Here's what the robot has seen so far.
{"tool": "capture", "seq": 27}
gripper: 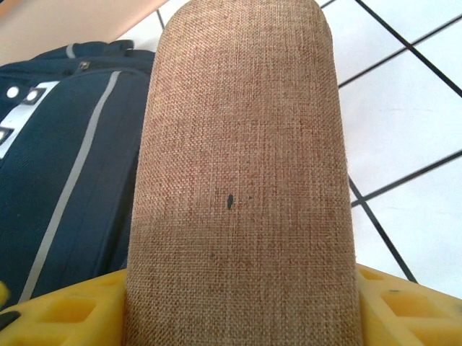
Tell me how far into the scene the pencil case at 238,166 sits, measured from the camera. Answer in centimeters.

7.0 cm

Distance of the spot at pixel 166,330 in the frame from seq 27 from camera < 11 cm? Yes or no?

Yes

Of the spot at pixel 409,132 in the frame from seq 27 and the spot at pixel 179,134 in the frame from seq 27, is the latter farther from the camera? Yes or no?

No

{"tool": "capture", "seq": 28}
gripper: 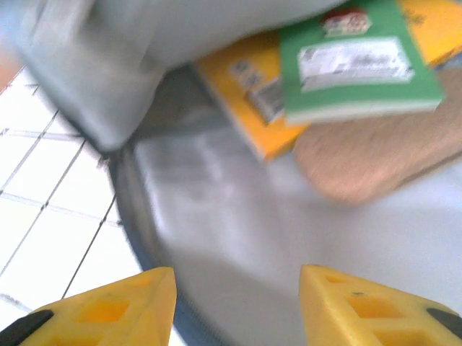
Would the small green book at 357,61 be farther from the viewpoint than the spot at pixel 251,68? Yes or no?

No

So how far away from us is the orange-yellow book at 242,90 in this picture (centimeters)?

21.0 cm

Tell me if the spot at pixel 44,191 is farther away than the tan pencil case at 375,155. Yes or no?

Yes

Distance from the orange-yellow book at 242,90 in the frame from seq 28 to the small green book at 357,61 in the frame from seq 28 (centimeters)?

8.0 cm

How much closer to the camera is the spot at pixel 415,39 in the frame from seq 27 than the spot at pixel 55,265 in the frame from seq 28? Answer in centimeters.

5.2 cm

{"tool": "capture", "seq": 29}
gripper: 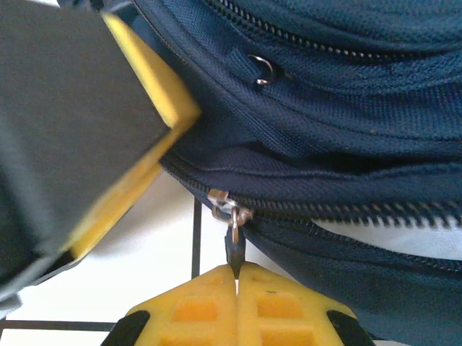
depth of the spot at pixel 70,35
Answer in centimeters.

6.6 cm

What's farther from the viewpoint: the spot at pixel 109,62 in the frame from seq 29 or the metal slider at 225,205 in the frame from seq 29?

The metal slider at 225,205 in the frame from seq 29

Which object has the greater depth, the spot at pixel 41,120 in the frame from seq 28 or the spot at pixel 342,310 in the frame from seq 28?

The spot at pixel 41,120 in the frame from seq 28

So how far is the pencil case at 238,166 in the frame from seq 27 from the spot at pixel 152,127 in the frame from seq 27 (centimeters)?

2.9 cm

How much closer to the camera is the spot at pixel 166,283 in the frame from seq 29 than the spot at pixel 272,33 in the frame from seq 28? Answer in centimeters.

9.6 cm

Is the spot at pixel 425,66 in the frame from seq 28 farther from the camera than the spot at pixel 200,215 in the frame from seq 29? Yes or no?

Yes

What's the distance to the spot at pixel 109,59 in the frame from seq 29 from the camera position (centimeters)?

6.9 cm

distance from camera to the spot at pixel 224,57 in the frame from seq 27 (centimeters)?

7.9 cm

